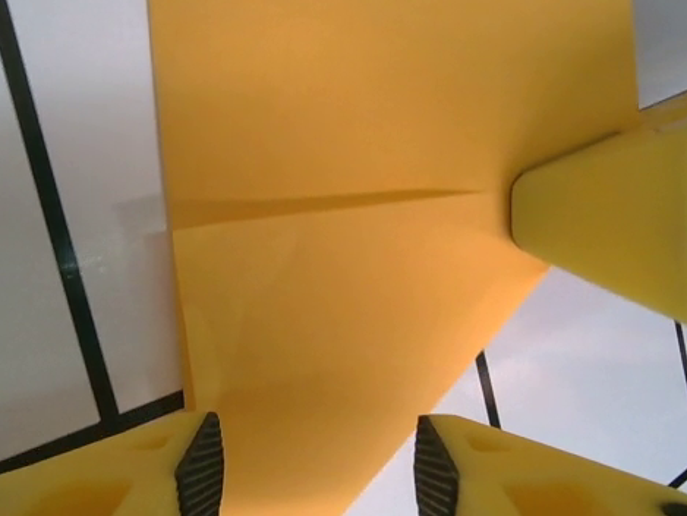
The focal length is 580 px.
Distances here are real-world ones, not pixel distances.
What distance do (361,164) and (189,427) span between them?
78mm

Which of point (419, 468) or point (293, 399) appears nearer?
point (419, 468)

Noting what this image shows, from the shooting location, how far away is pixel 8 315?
106 millimetres

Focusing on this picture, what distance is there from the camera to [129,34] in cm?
11.8

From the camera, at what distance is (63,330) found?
4.39 inches

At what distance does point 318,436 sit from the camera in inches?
5.35

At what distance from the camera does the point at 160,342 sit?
0.12m

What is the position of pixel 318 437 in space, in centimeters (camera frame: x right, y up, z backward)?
(-0.6, -4.1, -13.6)

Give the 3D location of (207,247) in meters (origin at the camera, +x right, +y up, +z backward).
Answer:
(-0.030, 0.002, -0.126)

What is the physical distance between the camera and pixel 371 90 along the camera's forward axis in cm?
14.3

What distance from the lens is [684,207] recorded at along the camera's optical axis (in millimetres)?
91

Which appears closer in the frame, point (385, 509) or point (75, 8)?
point (75, 8)

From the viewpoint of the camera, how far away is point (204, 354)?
0.12m

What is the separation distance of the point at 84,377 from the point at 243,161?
2.23 inches

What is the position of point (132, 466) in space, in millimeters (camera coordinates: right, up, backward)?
(-27, -26, -73)

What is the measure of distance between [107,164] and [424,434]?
0.08 metres

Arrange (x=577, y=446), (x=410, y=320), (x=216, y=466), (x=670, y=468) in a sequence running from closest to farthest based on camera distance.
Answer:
(x=216, y=466) → (x=410, y=320) → (x=577, y=446) → (x=670, y=468)

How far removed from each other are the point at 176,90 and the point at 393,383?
85mm

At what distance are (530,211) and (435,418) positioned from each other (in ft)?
0.17

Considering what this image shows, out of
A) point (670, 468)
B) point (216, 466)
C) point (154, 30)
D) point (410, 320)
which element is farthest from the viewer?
point (670, 468)

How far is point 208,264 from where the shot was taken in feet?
0.41

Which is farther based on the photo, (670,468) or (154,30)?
(670,468)

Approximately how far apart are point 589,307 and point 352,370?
0.10 m
